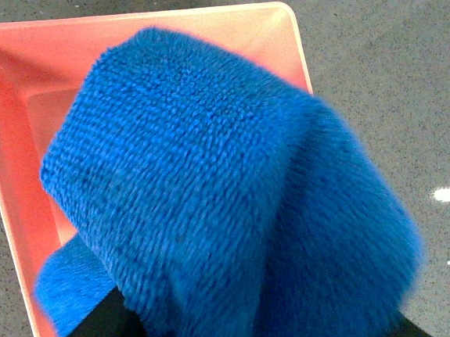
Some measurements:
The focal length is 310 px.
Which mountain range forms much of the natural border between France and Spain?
The Pyrenees form much of the natural border between France and Spain.
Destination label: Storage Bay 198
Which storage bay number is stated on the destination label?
The destination label states storage bay 198.
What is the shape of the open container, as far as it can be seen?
It appears to be rectangular with rounded corners.
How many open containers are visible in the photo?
There is one open container visible.
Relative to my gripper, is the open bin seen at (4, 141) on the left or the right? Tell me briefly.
The open bin seen at (4, 141)? left.
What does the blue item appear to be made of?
It appears to be made of a soft, fuzzy fabric, such as terry cloth or fleece.
